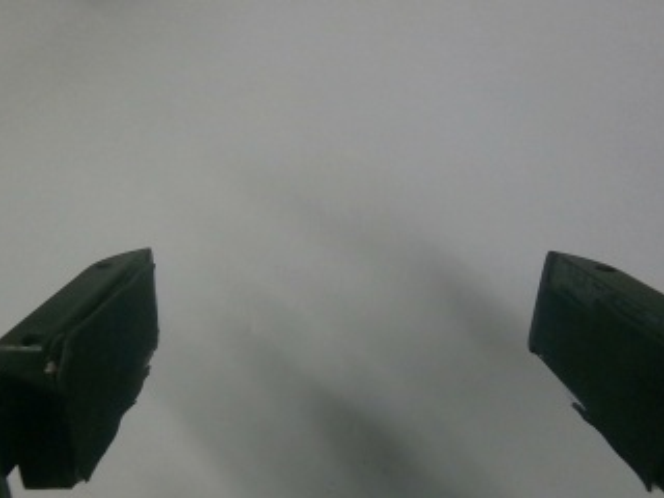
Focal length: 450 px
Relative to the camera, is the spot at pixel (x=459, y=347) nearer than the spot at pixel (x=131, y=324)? No
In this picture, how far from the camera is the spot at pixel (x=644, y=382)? The spot at pixel (x=644, y=382) is at a depth of 0.071 m.
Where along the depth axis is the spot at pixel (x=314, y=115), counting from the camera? In camera coordinates, the spot at pixel (x=314, y=115) has a depth of 0.214 m.
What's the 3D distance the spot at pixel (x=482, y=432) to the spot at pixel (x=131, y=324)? Measured point to point, the spot at pixel (x=482, y=432) and the spot at pixel (x=131, y=324) are 0.123 m apart.
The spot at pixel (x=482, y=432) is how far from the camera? The spot at pixel (x=482, y=432) has a depth from the camera of 0.153 m.
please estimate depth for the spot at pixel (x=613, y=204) Measured from the camera, the spot at pixel (x=613, y=204) is 0.192 m away.
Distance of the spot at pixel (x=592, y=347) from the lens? From where the picture was taken, the spot at pixel (x=592, y=347) is about 0.081 m away.
